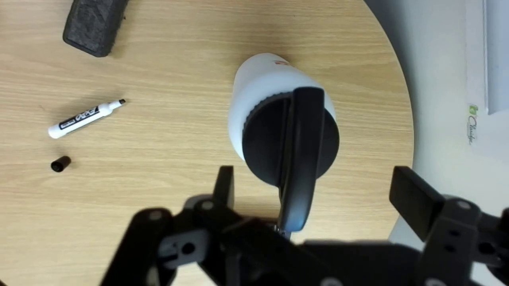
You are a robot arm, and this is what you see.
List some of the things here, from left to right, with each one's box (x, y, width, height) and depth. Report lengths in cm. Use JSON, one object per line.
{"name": "white dry erase marker", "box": [48, 99, 77, 40], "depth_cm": 41.6}
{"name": "black marker cap", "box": [51, 156, 20, 16], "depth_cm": 42.8}
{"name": "black eraser", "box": [63, 0, 65, 57], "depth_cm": 36.1}
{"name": "white bottle", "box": [228, 53, 108, 107], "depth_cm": 22.8}

